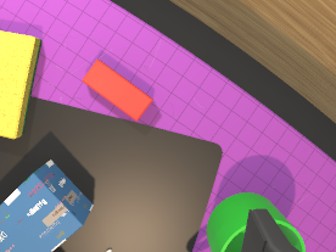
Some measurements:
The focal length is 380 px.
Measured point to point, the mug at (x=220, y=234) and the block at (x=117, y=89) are 168 mm apart.
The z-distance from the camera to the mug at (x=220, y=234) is 338 mm.
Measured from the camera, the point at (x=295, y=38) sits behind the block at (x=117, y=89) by 366 mm.
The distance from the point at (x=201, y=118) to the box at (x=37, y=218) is 190 mm.
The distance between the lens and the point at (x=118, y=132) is 385 mm.
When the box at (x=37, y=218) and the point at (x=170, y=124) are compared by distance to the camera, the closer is the box at (x=37, y=218).
